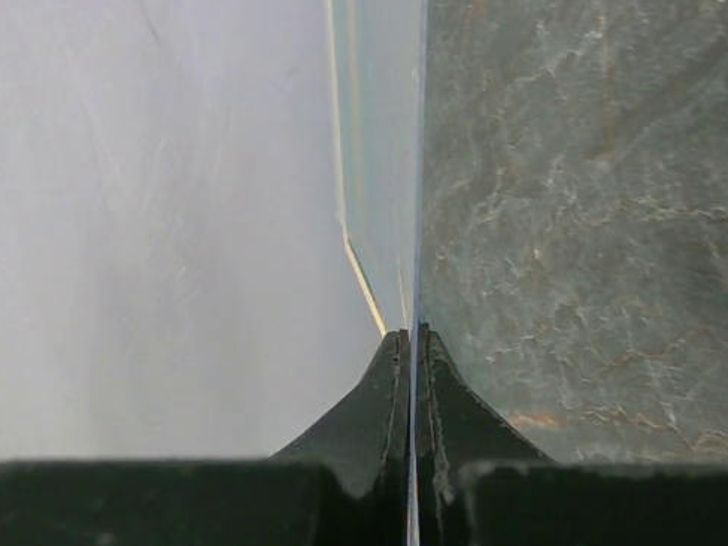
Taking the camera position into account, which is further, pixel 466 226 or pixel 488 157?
pixel 466 226

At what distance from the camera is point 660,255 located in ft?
0.515

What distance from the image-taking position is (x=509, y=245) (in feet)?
0.824

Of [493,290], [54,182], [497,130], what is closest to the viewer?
[497,130]

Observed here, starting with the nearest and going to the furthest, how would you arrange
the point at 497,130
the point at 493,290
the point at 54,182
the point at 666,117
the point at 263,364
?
1. the point at 666,117
2. the point at 497,130
3. the point at 493,290
4. the point at 54,182
5. the point at 263,364

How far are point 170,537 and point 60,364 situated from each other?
0.581 m

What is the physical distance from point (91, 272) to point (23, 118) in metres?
0.131

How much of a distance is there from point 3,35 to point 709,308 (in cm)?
55.5

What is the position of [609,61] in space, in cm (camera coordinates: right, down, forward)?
(6.5, -5.6, 16.5)

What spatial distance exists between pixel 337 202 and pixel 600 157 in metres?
0.412

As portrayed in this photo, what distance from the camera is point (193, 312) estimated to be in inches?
22.47

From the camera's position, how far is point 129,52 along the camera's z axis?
1.762 feet

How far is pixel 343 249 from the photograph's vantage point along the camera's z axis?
58.5 centimetres

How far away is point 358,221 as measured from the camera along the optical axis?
48.5 centimetres

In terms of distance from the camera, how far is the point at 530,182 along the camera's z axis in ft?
0.729

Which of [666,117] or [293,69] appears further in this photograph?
[293,69]

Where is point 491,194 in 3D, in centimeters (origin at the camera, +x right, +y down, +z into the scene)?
(5.2, -3.2, 25.9)

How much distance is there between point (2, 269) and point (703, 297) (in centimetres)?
54.1

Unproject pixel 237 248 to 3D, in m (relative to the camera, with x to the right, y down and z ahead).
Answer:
(-0.107, -0.021, 0.571)

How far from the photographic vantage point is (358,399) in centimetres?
10.1

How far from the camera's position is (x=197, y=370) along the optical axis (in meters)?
0.578

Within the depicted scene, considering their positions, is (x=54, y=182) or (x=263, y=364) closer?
(x=54, y=182)

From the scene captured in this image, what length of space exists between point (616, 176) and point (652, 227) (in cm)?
1.9
